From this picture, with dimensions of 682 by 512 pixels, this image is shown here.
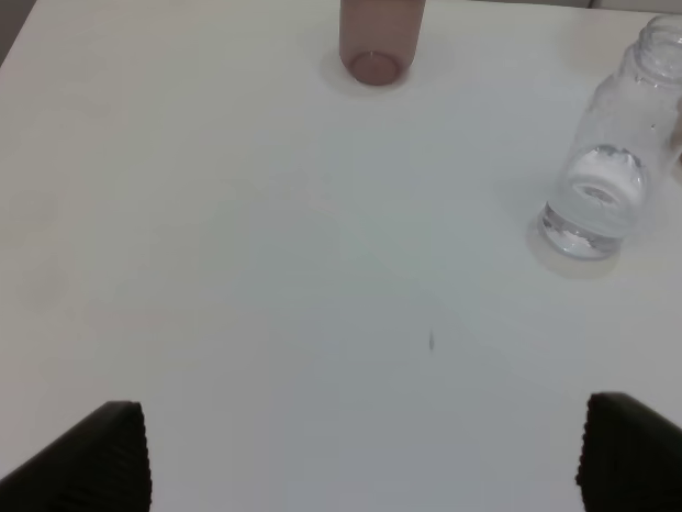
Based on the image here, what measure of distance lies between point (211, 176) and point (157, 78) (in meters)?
0.124

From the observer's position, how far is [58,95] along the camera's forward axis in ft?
1.738

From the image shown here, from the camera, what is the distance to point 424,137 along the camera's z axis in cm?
52.1

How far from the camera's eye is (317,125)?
1.717 feet

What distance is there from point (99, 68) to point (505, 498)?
0.448m

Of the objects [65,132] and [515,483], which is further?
[65,132]

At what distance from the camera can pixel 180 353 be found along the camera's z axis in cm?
39.1

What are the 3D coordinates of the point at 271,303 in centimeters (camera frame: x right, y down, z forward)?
(-4.3, 3.0, 41.6)

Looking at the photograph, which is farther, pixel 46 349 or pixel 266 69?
pixel 266 69

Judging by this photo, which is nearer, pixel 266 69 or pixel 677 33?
pixel 677 33

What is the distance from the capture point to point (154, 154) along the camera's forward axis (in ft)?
1.619

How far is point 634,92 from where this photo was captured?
0.368m

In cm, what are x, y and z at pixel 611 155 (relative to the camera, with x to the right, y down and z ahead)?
(15.6, -5.8, 39.0)

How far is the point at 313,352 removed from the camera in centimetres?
39.6

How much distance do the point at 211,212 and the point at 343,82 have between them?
177 mm

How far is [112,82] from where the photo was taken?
54.2 centimetres

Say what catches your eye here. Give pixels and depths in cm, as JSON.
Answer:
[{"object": "mauve-pink cup", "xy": [380, 34], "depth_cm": 52.0}]

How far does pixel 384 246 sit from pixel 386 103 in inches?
5.99
